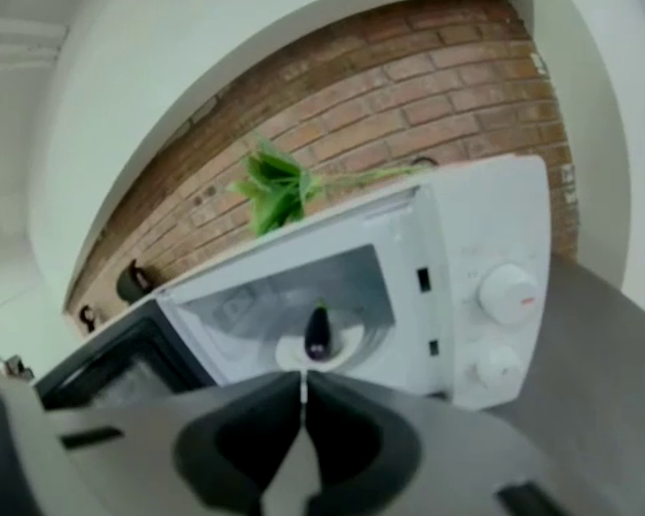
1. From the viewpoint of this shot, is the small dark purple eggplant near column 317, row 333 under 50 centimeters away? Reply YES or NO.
YES
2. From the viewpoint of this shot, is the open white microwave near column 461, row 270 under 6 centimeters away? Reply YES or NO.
NO
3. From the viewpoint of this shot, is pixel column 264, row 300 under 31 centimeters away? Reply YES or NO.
NO
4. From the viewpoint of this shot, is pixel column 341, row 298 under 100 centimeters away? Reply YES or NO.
YES
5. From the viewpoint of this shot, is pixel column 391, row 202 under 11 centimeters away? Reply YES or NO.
NO
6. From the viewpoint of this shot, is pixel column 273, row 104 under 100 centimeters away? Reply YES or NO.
YES
